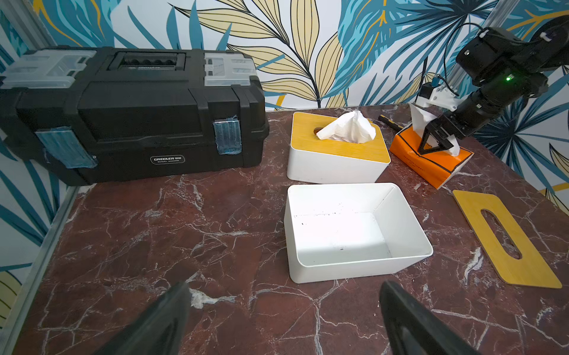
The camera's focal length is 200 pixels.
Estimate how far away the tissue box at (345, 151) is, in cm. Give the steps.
True span ≈ 21.1 cm
Edge pixels: (290, 145), (389, 156)
Span in pixels = √((389 - 290)² + (156 - 145)²) = 100 px
Distance = focal length · true span / span in pixels = 200 · 21.1 / 100 = 42.2 cm
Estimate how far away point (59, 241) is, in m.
0.336
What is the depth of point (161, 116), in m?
0.330
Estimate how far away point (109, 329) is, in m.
0.275
